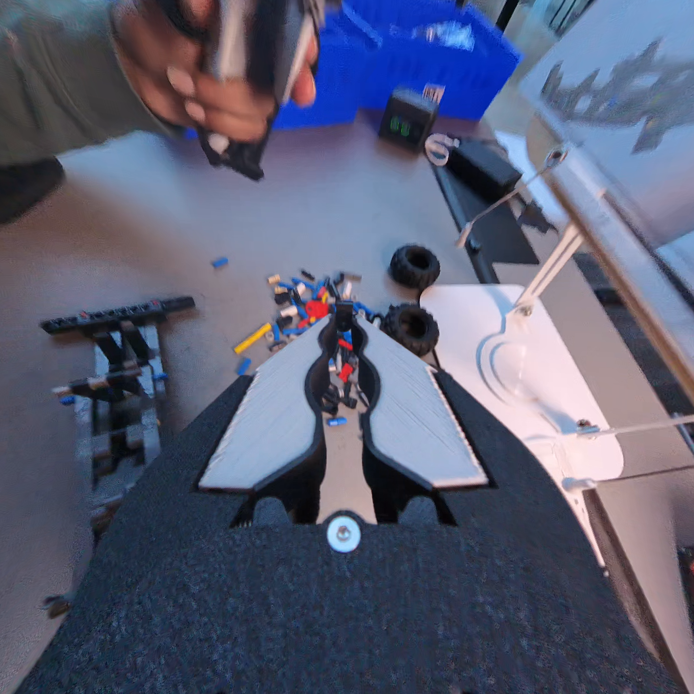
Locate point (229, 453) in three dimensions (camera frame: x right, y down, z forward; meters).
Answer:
(-0.028, 0.026, 0.070)

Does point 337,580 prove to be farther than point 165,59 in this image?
No

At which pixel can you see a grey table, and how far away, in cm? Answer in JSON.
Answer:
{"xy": [262, 218], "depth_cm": 33.2}

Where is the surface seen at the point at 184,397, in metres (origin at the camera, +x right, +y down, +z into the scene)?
(-0.127, 0.039, 0.227)

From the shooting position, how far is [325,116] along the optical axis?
0.435 meters

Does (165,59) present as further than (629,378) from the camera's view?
No

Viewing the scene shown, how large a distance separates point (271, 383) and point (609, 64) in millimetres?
288

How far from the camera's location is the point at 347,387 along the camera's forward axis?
25.5 cm

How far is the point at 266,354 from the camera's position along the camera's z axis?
258mm

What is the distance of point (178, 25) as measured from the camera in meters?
0.143

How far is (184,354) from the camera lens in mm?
242

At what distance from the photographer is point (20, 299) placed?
233mm

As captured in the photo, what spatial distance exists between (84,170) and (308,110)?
0.944 ft

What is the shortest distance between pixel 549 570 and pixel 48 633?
0.829ft

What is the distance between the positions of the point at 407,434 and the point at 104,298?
29.0 centimetres

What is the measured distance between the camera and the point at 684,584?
24.7 centimetres

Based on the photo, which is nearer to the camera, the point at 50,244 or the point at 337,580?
the point at 337,580

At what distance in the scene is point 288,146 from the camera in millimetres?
404
